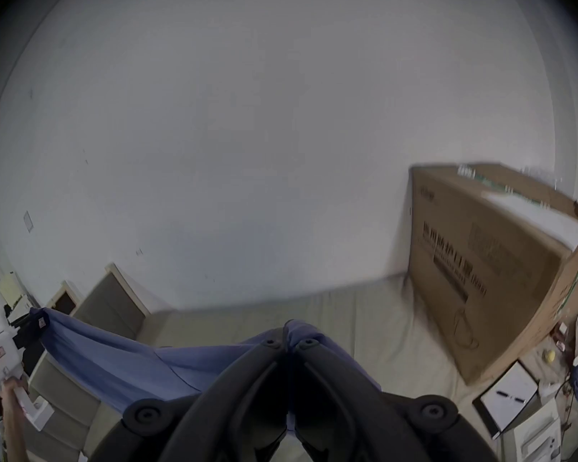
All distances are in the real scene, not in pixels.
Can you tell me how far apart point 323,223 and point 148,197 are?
720mm

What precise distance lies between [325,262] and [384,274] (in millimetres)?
295

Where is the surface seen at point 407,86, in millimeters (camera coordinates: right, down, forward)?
(407, -511, 517)

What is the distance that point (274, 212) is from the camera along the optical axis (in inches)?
29.47

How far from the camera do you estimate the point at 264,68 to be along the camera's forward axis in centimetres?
52.2

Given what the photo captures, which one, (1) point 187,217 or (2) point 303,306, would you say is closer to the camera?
(1) point 187,217

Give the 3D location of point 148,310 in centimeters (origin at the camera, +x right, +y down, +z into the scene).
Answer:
(-88.1, 48.1, 101.5)

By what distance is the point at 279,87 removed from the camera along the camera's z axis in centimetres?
55.3

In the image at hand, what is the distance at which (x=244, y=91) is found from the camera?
55.7 centimetres

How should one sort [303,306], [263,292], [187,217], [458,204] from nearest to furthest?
[458,204] → [187,217] → [303,306] → [263,292]

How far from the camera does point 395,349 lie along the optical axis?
542mm

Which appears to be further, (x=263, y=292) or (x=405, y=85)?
(x=263, y=292)

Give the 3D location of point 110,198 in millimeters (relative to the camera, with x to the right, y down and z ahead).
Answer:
(-828, -170, 705)

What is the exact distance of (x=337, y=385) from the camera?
0.057 m

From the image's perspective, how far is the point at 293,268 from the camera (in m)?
0.854

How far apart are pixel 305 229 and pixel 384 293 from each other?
1.438 feet

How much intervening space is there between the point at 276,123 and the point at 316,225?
39.2 centimetres

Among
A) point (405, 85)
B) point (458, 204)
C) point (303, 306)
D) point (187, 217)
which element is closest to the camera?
point (458, 204)

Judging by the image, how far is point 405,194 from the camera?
0.705 meters

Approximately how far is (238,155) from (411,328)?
2.821 feet

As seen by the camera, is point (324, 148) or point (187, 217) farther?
point (187, 217)

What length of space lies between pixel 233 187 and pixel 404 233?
70.8 centimetres

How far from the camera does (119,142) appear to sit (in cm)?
60.0
